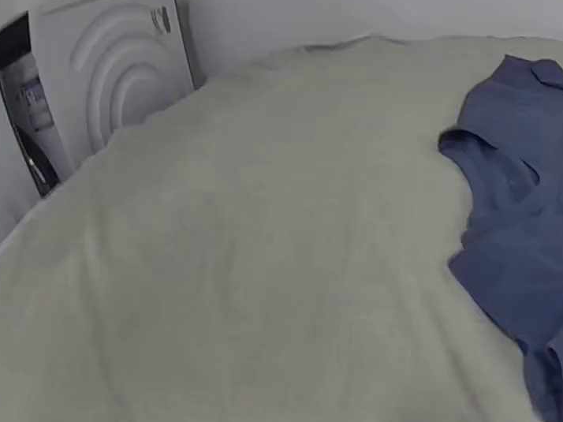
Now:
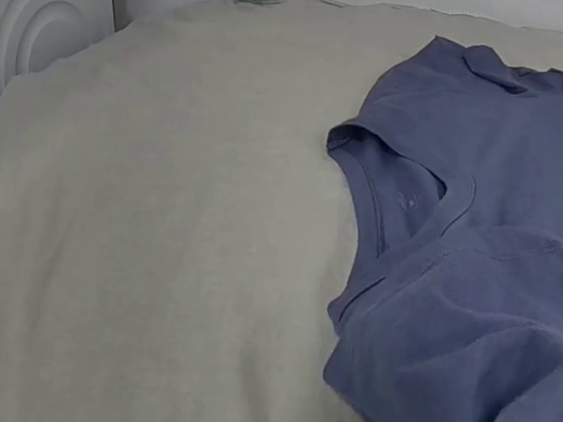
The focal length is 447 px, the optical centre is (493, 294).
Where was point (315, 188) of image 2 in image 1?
[439, 180]
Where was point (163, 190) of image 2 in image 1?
[312, 196]
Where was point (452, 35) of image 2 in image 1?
[519, 53]
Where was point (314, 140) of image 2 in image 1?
[426, 145]
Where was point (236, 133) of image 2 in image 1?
[360, 151]
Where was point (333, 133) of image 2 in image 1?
[441, 137]
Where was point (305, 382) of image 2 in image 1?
[468, 303]
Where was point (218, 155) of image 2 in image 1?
[350, 168]
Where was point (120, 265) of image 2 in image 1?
[293, 248]
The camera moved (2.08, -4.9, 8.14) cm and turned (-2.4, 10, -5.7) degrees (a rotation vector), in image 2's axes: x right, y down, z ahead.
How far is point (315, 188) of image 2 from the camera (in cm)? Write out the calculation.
Same point in image 1: (439, 180)
Lens distortion: too large to triangulate
Estimated depth: about 29.1 cm
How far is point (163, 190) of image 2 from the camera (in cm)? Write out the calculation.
Same point in image 1: (312, 196)
Lens distortion: too large to triangulate
Estimated depth: about 26.2 cm
